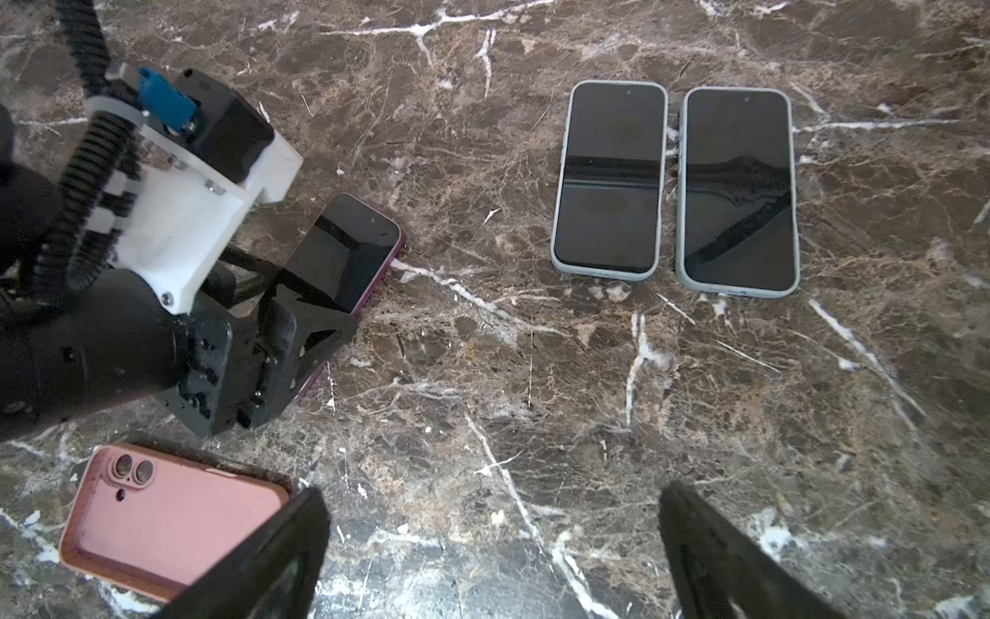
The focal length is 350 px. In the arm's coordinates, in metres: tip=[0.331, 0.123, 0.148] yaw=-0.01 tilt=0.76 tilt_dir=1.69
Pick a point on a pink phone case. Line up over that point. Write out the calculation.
Pink phone case: at (171, 527)
Going straight down, the gripper lands at: (516, 453)
Offset right in the image ≈ -0.237 m
Offset up in the image ≈ -0.046 m
Image right, in the arm's axes = (cos(yaw), sin(yaw)) = (cos(-0.01), sin(-0.01)) = (1.000, -0.010)
Image up, in the arm's axes = (-sin(yaw), cos(yaw)) = (0.010, 1.000)
Move = offset right × image right + offset up × image up = -0.237 × (1.000, -0.010) + (-0.046) × (0.010, 1.000) = (-0.237, -0.044) m
Target = tip + move = (0.331, 0.123) + (-0.237, -0.044) = (0.094, 0.079) m
Length of the move = √((-0.237)² + (-0.044)²) = 0.241 m
Lined up before moving (within 0.02 m)? 0.241 ≥ 0.02, so no
